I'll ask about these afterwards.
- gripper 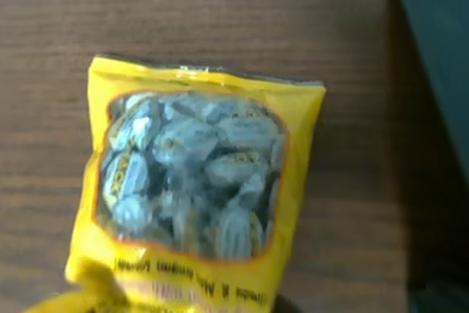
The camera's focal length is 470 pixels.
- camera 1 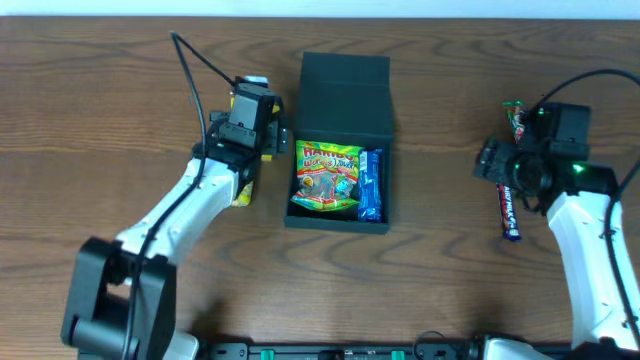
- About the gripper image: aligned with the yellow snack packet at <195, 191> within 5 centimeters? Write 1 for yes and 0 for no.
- 1
